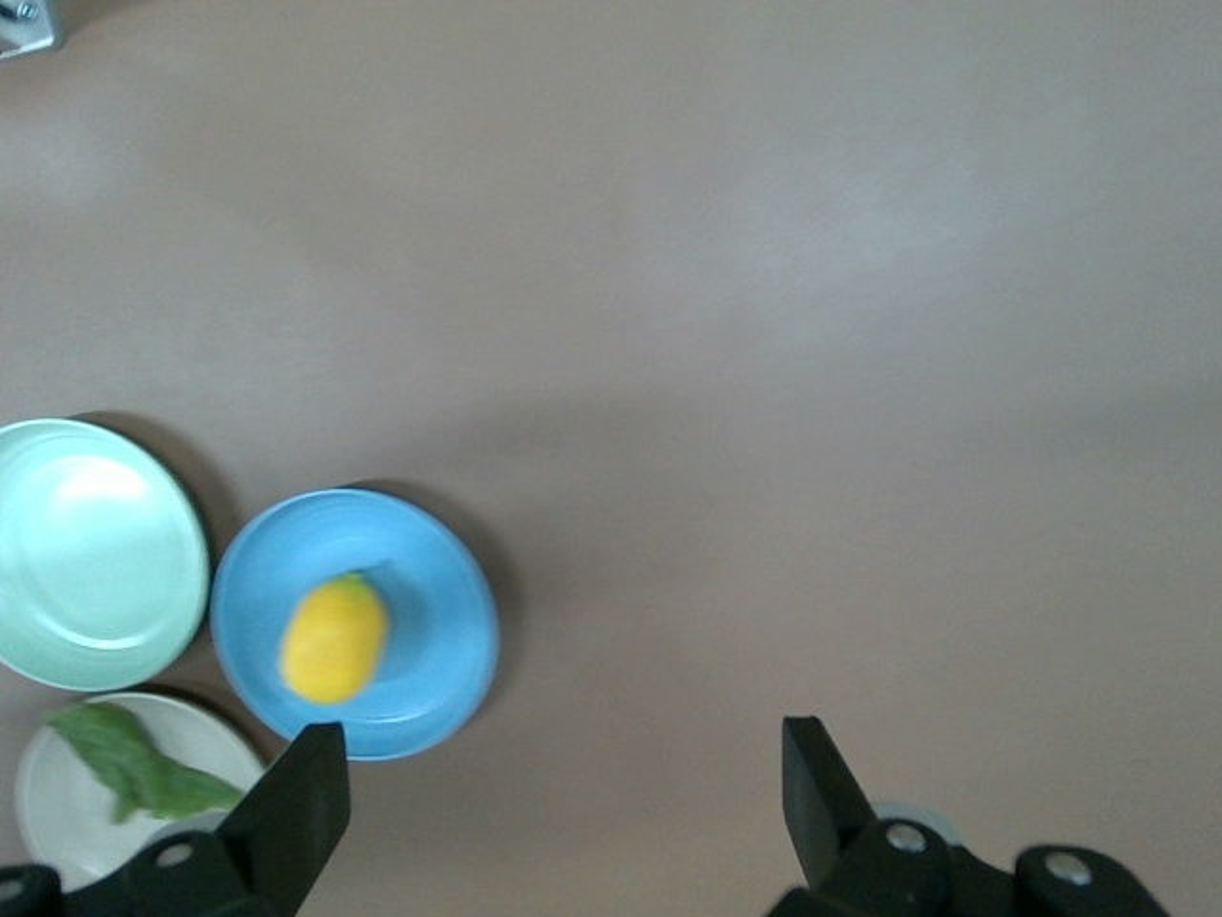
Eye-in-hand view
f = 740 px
Which horizontal direction should the blue plate at x=319, y=535 be moved so that it is in the centre of the image, not off to one side? Answer: Right.
Is it left or right that the lemon at x=333, y=648 needs to move in order to be horizontally centred in the image? Answer: Right.
So the gripper opens to 3 cm. Is the lemon at x=333, y=648 too wide for it? (Y/N) Answer: Y.
